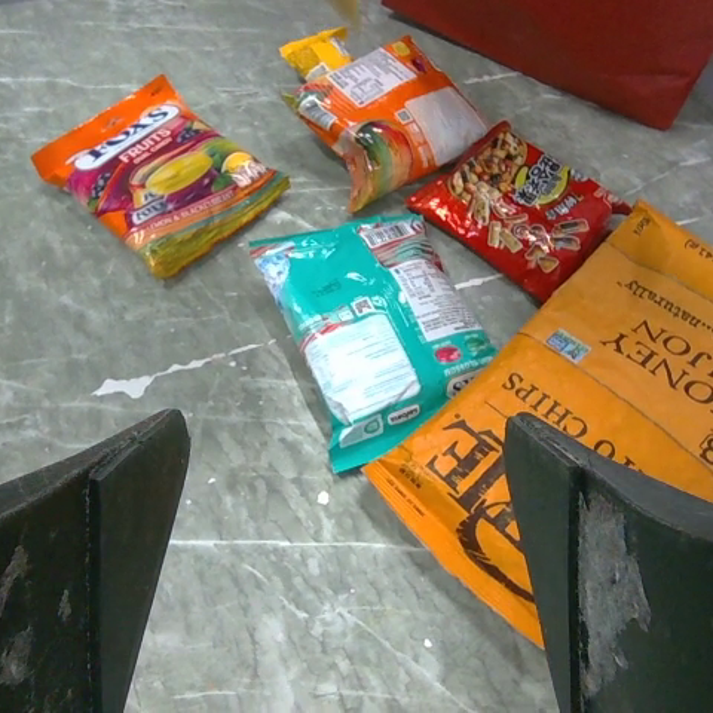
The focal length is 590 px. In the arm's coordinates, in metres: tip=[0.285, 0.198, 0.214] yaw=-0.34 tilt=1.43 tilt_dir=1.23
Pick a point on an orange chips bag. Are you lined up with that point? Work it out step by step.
Orange chips bag: at (661, 357)
Spot straight below the gripper: (350, 577)
Gap right in the image ≈ 0.190 m
Gap up in the image ≈ 0.123 m
Image right, in the arm's axes = (cos(yaw), sin(yaw)) = (cos(-0.34), sin(-0.34)) = (0.943, -0.333)
Image up, in the arm's axes = (-sin(yaw), cos(yaw)) = (0.333, 0.943)
Move = gap right × image right + gap up × image up = 0.190 × (0.943, -0.333) + 0.123 × (0.333, 0.943) = (0.220, 0.053) m
New position = tip + move = (0.285, 0.198) + (0.220, 0.053) = (0.505, 0.251) m
Length of the move = √(0.220² + 0.053²) = 0.226 m
Lined up (within 0.02 m)? 0.226 ≥ 0.02, so no
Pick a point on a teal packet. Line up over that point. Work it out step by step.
Teal packet: at (391, 342)
Spot straight below the gripper: (350, 577)
Gap right in the image ≈ 0.023 m
Gap up in the image ≈ 0.135 m
Image right, in the arm's axes = (cos(yaw), sin(yaw)) = (cos(-0.34), sin(-0.34)) = (0.943, -0.333)
Image up, in the arm's axes = (-sin(yaw), cos(yaw)) = (0.333, 0.943)
Move = gap right × image right + gap up × image up = 0.023 × (0.943, -0.333) + 0.135 × (0.333, 0.943) = (0.067, 0.120) m
New position = tip + move = (0.285, 0.198) + (0.067, 0.120) = (0.352, 0.318) m
Length of the move = √(0.067² + 0.120²) = 0.137 m
Lined up to begin with (within 0.02 m)? 0.137 ≥ 0.02, so no
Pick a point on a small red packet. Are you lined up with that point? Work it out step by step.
Small red packet: at (516, 207)
Spot straight below the gripper: (350, 577)
Gap right in the image ≈ 0.120 m
Gap up in the image ≈ 0.262 m
Image right, in the arm's axes = (cos(yaw), sin(yaw)) = (cos(-0.34), sin(-0.34)) = (0.943, -0.333)
Image up, in the arm's axes = (-sin(yaw), cos(yaw)) = (0.333, 0.943)
Move = gap right × image right + gap up × image up = 0.120 × (0.943, -0.333) + 0.262 × (0.333, 0.943) = (0.200, 0.207) m
New position = tip + move = (0.285, 0.198) + (0.200, 0.207) = (0.485, 0.405) m
Length of the move = √(0.200² + 0.207²) = 0.288 m
Lined up (within 0.02 m)? 0.288 ≥ 0.02, so no
